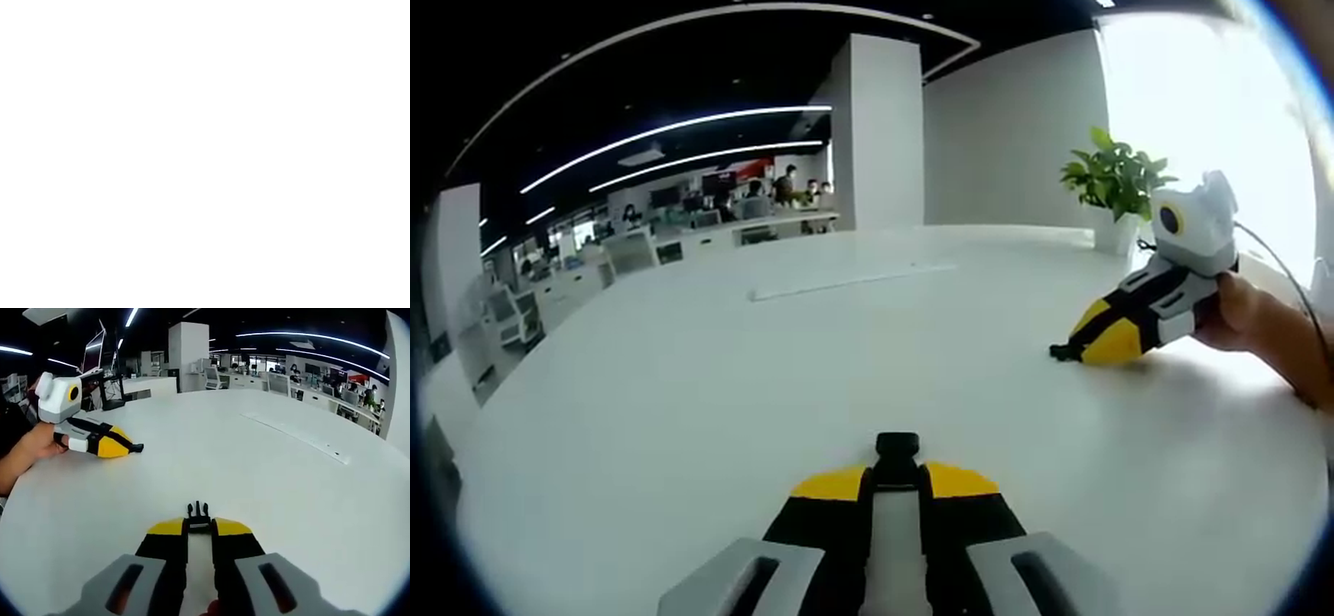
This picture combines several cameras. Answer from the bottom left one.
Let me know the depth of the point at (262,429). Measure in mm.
Estimated at 320 millimetres.
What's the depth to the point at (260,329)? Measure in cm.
Roughly 326.1 centimetres from the viewpoint.
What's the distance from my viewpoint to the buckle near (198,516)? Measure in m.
0.135 metres from the camera.
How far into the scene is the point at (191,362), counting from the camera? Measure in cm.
395.4 centimetres.
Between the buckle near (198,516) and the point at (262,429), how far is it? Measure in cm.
Approximately 25.6 centimetres.
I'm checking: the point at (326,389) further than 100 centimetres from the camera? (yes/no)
Yes.
